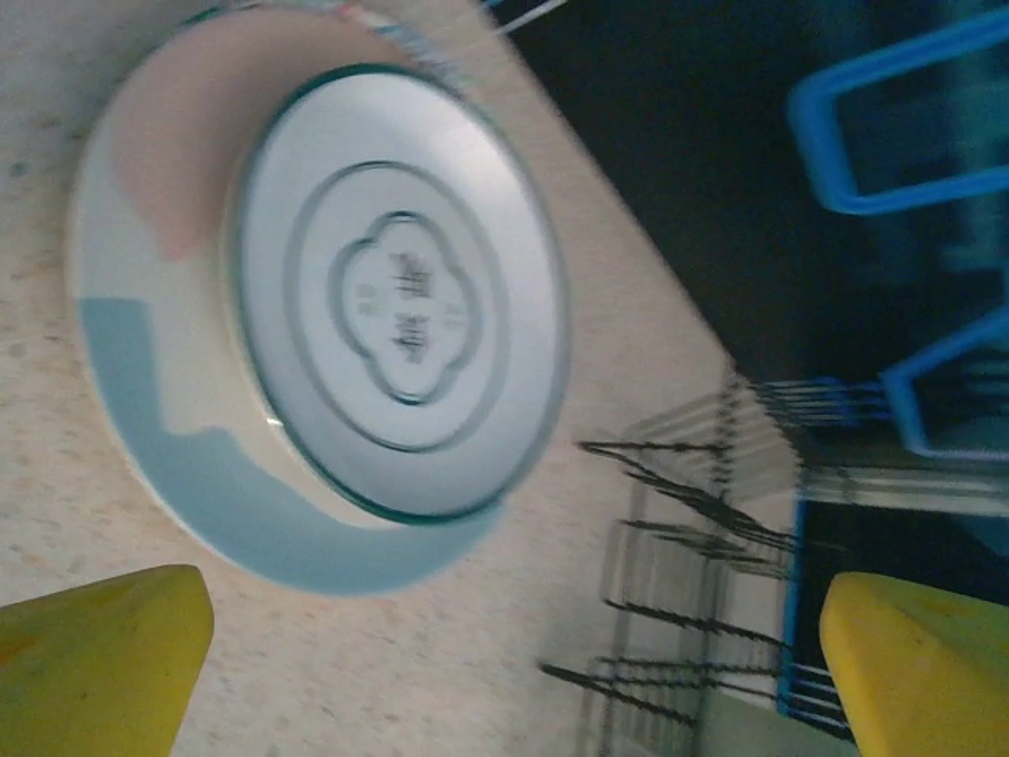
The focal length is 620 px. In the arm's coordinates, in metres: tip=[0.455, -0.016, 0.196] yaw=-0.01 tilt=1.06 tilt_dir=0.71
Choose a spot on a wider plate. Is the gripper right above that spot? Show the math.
Wider plate: at (205, 489)
Going straight down, the gripper lands at: (85, 526)
Offset right in the picture ≈ 0.028 m
Offset up in the picture ≈ 0.011 m
Picture right, in the arm's axes = (cos(yaw), sin(yaw)) = (cos(-0.01), sin(-0.01)) = (1.000, -0.010)
Picture up, in the arm's axes = (-sin(yaw), cos(yaw)) = (0.010, 1.000)
Move = offset right × picture right + offset up × picture up = 0.028 × (1.000, -0.010) + 0.011 × (0.010, 1.000) = (0.028, 0.011) m
Target = tip + move = (0.455, -0.016) + (0.028, 0.011) = (0.483, -0.005) m
Distance to move = √(0.028² + 0.011²) = 0.030 m
Lined up (within 0.02 m)? 0.030 ≥ 0.02, so no
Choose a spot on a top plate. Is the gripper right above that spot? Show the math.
Top plate: at (402, 300)
Going straight down, the gripper lands at: (85, 526)
Offset right in the picture ≈ 0.109 m
Offset up in the picture ≈ 0.095 m
Picture right, in the arm's axes = (cos(yaw), sin(yaw)) = (cos(-0.01), sin(-0.01)) = (1.000, -0.010)
Picture up, in the arm's axes = (-sin(yaw), cos(yaw)) = (0.010, 1.000)
Move = offset right × picture right + offset up × picture up = 0.109 × (1.000, -0.010) + 0.095 × (0.010, 1.000) = (0.110, 0.094) m
Target = tip + move = (0.455, -0.016) + (0.110, 0.094) = (0.565, 0.078) m
Distance to move = √(0.110² + 0.094²) = 0.145 m
Lined up (within 0.02 m)? 0.145 ≥ 0.02, so no
